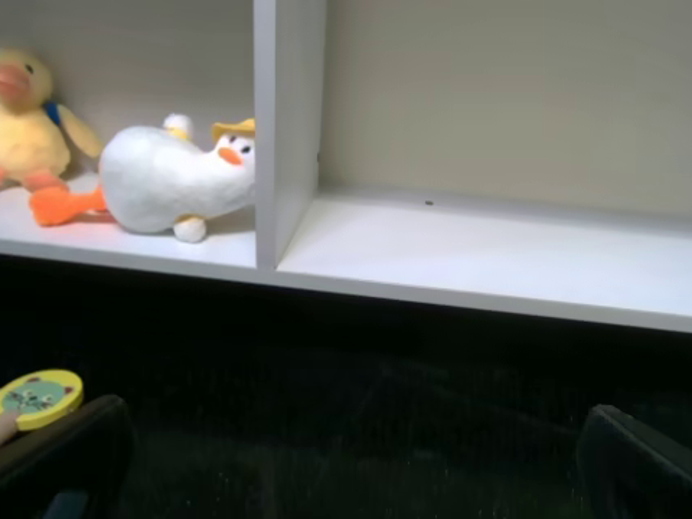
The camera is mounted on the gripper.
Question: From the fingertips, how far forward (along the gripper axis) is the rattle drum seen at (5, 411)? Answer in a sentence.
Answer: Measured along the approach axis, the fingertips are short of the rattle drum seen at (5, 411) by 13 cm.

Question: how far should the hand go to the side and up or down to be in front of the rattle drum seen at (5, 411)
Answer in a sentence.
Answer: You point straight at the rattle drum seen at (5, 411) after moving 21 cm to the left and 14 cm down.

